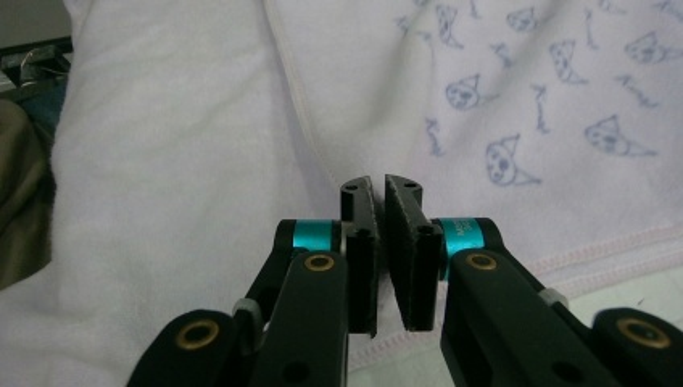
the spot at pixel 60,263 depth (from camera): 6.0 in
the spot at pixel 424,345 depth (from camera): 4.9 in
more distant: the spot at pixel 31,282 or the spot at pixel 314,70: the spot at pixel 314,70
